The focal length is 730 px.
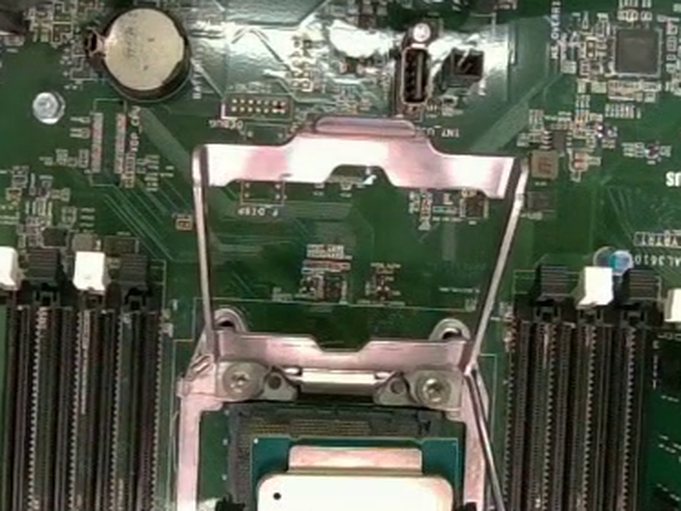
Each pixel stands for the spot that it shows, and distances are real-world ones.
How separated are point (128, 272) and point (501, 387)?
0.094m

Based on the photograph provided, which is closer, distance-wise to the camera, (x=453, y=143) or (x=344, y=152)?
(x=344, y=152)

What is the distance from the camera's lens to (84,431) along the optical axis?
0.568ft

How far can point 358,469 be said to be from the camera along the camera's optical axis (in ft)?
0.509

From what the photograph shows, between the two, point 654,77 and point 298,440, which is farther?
point 654,77

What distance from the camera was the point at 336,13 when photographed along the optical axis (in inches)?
7.23

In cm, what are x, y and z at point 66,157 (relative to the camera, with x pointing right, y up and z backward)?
(-6.8, 2.4, -17.8)

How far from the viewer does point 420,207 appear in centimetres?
18.3

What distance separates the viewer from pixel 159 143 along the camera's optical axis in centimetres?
18.0

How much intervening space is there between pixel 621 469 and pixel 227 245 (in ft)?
0.370

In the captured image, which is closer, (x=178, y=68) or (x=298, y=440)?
(x=298, y=440)

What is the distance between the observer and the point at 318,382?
17.3cm

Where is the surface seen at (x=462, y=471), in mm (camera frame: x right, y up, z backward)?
(30, -53, -177)

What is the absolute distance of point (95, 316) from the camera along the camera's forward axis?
0.172 m

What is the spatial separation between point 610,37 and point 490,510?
4.84 inches

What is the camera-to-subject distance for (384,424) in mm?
167
